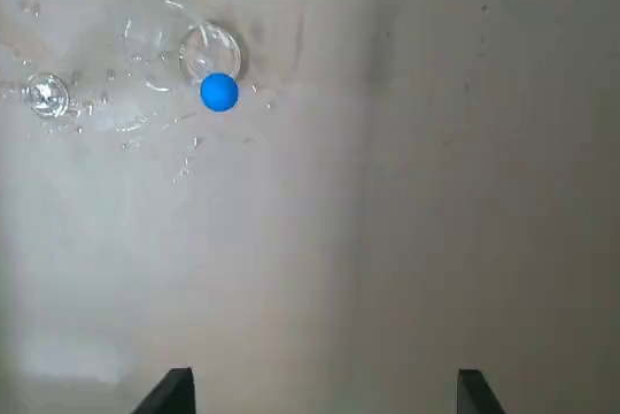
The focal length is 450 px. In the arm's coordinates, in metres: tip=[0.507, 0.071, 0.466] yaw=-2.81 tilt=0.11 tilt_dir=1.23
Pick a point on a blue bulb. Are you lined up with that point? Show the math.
Blue bulb: at (218, 90)
Where the gripper would land: (372, 189)
Gap right in the picture ≈ -0.128 m
Gap up in the picture ≈ 0.118 m
Picture right, in the arm's axes = (cos(yaw), sin(yaw)) = (cos(-2.81), sin(-2.81)) = (-0.946, -0.326)
Picture up, in the arm's axes = (-sin(yaw), cos(yaw)) = (0.326, -0.946)
Move = gap right × picture right + gap up × picture up = -0.128 × (-0.946, -0.326) + 0.118 × (0.326, -0.946) = (0.160, -0.070) m
Goal = tip + move = (0.507, 0.071) + (0.160, -0.070) = (0.667, 0.001) m
Distance to move = √(0.160² + (-0.070)²) = 0.175 m
Lined up (within 0.02 m)? 0.175 ≥ 0.02, so no
